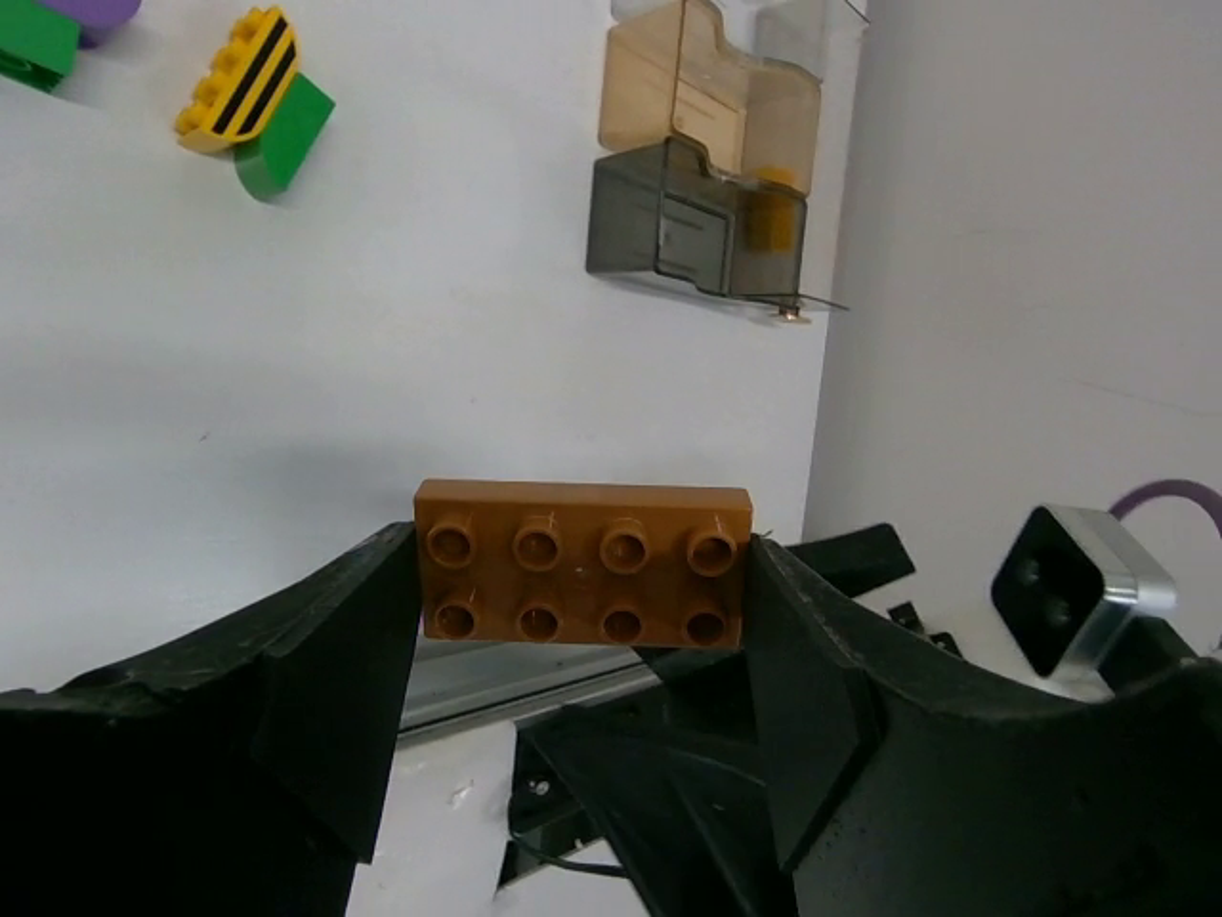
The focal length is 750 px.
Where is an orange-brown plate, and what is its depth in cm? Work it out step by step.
Pixel: (583, 554)
Edge pixels: (579, 643), (584, 484)
Apparent span = √((584 - 579)² + (643 - 484)²) = 159 px
Actual span ≈ 3.0 cm
Depth = focal length × actual span / apparent span = 750 × 3.0 / 159 = 14.2 cm
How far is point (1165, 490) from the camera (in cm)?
56.4
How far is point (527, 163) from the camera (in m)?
0.441
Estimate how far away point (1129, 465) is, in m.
0.581
